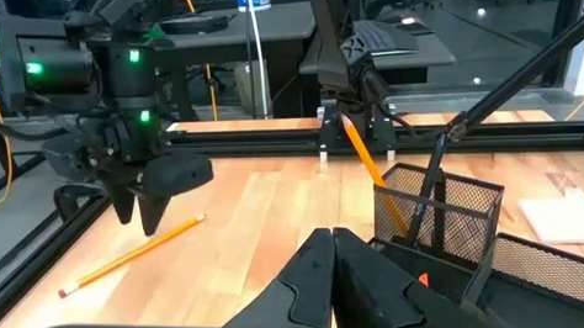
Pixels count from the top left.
For this image, determine the depth of the surface at x=196, y=105. Measure in centimetres.
Answer: 290.3
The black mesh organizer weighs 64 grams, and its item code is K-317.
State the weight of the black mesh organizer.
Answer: 64 grams
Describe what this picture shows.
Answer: Black robot arms are positioned over a light wooden tabletop with a yellow-orange pencil lying on it and a black mesh desk organizer holding another pencil.
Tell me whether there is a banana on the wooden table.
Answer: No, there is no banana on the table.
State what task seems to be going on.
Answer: Putting pencils into a desk organizer.
